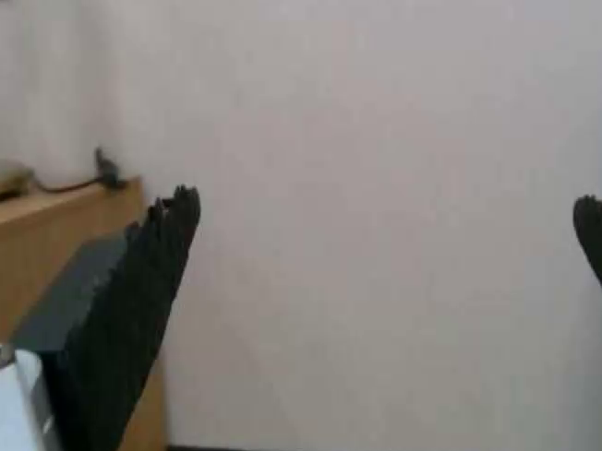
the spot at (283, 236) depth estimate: 77.9 cm
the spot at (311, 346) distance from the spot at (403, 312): 16.9 cm
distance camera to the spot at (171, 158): 80.2 cm
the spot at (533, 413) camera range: 72.6 cm
